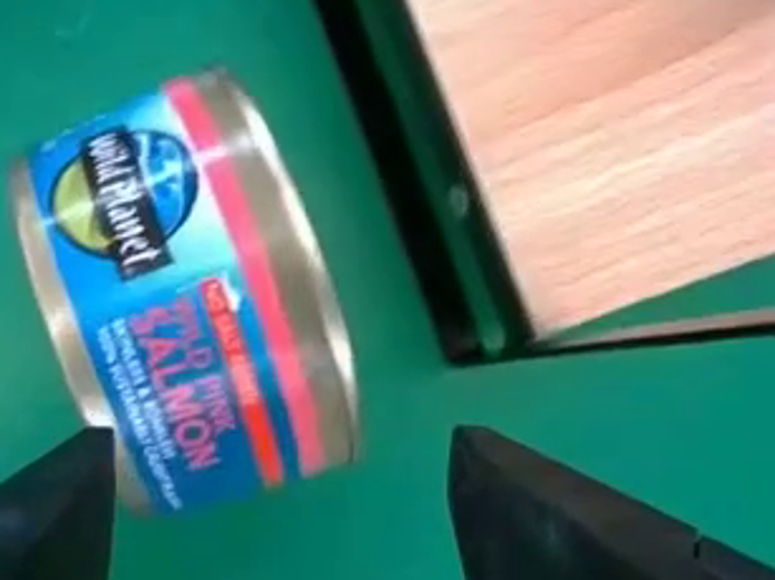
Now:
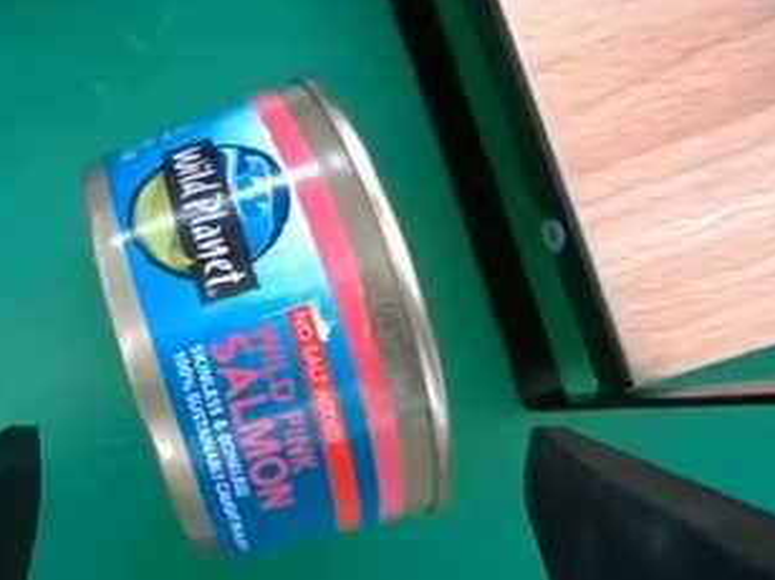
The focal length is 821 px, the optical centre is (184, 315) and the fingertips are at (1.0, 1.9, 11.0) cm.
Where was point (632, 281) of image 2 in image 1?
[534, 239]
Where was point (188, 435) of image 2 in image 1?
[114, 403]
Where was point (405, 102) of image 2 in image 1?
[324, 76]
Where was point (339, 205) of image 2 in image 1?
[244, 184]
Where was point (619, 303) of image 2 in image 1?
[523, 261]
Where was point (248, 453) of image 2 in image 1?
[171, 417]
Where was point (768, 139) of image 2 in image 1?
[653, 103]
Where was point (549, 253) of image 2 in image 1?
[457, 218]
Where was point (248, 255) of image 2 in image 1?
[162, 233]
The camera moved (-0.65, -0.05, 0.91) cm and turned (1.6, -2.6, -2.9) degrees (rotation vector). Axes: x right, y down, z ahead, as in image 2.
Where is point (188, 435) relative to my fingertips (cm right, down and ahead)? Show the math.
Match in image 1: (114, 403)
Lens distortion: small
Without the rotation = (114, 403) rotated by (-1.6, 2.6, 2.9) degrees = (146, 423)
Disparity in x = 146 − 188 = -42 px
Pixels from centre = 146 − 184 = -38 px
Depth = (focal length × move right − pixels from centre × move ahead) ÷ disparity = (821 × (-0.65) − (-38) × 0.91) ÷ (-42) = (-533.65 − (-34.58)) ÷ (-42) = -499.07 ÷ (-42) = 11.9 cm
Right of the camera = (x − centre x) × depth ÷ focal length = (188 − 184) × 11.9 ÷ 821 = 0.1 cm
Down from the camera = (y − centre y) × depth ÷ focal length = (435 − 315) × 11.9 ÷ 821 = 1.7 cm
Offset = (right, down, depth) − fingertips = (0.1, 1.7, 11.9) − (1.0, 1.9, 11.0) = (-0.9, -0.2, 0.9) cm
Would closing now pinch that exact spot? maybe
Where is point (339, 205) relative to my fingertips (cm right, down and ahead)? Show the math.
Match in image 1: (244, 184)
Lens distortion: small
Without the rotation = (244, 184) rotated by (-1.6, 2.6, 2.9) degrees = (287, 211)
Disparity in x = 287 − 339 = -52 px
Pixels from centre = 287 − 184 = 103 px
Depth = (focal length × move right − pixels from centre × move ahead) ÷ disparity = (821 × (-0.65) − 103 × 0.91) ÷ (-52) = (-533.65 − 93.73) ÷ (-52) = -627.38 ÷ (-52) = 12.1 cm
Right of the camera = (x − centre x) × depth ÷ focal length = (339 − 184) × 12.1 ÷ 821 = 2.3 cm
Down from the camera = (y − centre y) × depth ÷ focal length = (205 − 315) × 12.1 ÷ 821 = -1.6 cm
Offset = (right, down, depth) − fingertips = (2.3, -1.6, 12.1) − (1.0, 1.9, 11.0) = (1.3, -3.5, 1.1) cm
Would closing now pinch that exact spot? no
